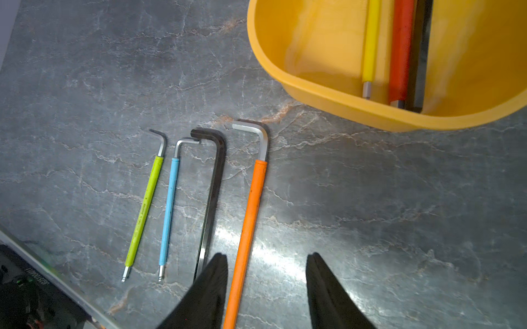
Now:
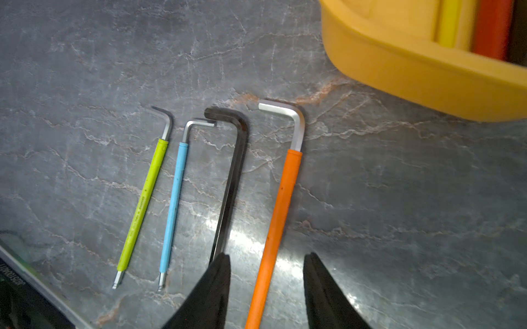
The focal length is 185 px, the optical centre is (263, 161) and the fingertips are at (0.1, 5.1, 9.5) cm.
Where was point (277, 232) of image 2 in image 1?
[250, 227]
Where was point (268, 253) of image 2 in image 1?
[243, 244]
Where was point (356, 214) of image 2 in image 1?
[310, 208]
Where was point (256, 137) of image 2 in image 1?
[232, 151]
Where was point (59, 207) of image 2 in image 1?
[76, 216]
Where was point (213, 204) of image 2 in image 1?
[201, 207]
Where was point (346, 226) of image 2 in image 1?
[304, 219]
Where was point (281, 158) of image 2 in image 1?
[252, 167]
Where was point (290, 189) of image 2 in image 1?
[259, 192]
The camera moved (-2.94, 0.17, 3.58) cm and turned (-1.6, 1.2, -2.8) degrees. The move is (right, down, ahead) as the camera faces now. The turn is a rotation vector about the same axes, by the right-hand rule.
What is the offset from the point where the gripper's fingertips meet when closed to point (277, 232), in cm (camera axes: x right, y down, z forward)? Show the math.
Match in image 1: (250, 227)
Lens distortion: small
Corrected for the turn = (250, 227) rotated by (1.6, -1.2, 2.8) degrees = (243, 221)
Parallax in x = 243 - 277 = -34 px
Pixels from centre = 243 - 263 = -20 px
Depth = (focal length * move right - pixels from centre * move ahead) / parallax = (185 * (-2.94) - (-20) * 3.58) / (-34) = (-543.9 - (-71.6)) / (-34) = -472.3 / (-34) = 13.9 cm
Right of the camera ≈ 1.1 cm
Down from the camera ≈ 5.0 cm
Offset = (right, down, depth) - fingertips = (1.1, 5.0, 13.9) - (0.1, 5.1, 9.5) = (1.0, -0.1, 4.4) cm
Between the fingers? no
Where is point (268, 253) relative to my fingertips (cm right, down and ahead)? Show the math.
Match in image 1: (243, 244)
Lens distortion: small
Corrected for the turn = (243, 244) rotated by (1.6, -1.2, 2.8) degrees = (235, 237)
Parallax in x = 235 - 268 = -33 px
Pixels from centre = 235 - 263 = -28 px
Depth = (focal length * move right - pixels from centre * move ahead) / parallax = (185 * (-2.94) - (-28) * 3.58) / (-33) = (-543.9 - (-100.24)) / (-33) = -443.66 / (-33) = 13.4 cm
Right of the camera ≈ 0.4 cm
Down from the camera ≈ 6.3 cm
Offset = (right, down, depth) - fingertips = (0.4, 6.3, 13.4) - (0.1, 5.1, 9.5) = (0.3, 1.2, 3.9) cm
Between the fingers? no
